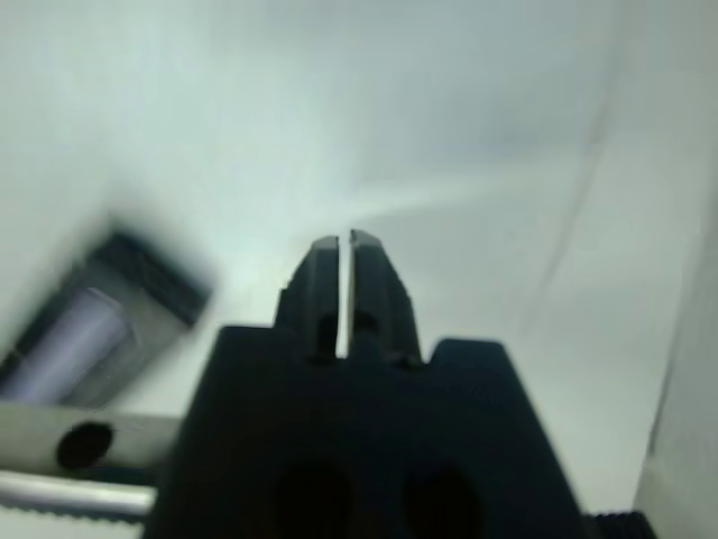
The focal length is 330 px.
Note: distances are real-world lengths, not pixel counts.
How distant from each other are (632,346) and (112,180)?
11.32 inches

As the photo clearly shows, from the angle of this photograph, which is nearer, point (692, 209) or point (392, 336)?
point (392, 336)

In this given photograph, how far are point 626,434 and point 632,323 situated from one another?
9.3 centimetres

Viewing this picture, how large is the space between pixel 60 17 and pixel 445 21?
0.136m

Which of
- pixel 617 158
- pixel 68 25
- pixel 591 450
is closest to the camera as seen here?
pixel 68 25

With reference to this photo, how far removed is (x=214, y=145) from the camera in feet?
0.441

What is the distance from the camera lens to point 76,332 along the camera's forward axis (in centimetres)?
14.2

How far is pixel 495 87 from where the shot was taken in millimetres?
133

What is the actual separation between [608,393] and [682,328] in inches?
2.27

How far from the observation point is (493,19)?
122 millimetres

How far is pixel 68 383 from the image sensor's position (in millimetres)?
152

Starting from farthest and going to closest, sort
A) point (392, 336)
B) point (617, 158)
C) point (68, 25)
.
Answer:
point (617, 158), point (68, 25), point (392, 336)

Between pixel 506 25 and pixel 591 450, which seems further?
pixel 591 450

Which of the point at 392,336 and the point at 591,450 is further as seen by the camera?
the point at 591,450

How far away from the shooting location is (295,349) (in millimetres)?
57

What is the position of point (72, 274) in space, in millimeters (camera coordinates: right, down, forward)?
(-110, 1, 136)

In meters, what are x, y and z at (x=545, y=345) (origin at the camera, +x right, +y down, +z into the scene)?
(0.121, 0.043, 0.194)

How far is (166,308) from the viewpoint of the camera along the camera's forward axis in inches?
5.62

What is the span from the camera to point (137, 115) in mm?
127

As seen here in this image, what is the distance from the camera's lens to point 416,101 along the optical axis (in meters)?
0.133

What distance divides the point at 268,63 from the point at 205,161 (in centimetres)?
4.5

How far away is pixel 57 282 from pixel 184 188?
77mm

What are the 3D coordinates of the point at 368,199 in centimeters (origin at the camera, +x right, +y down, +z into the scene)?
(1.3, -3.3, 15.0)
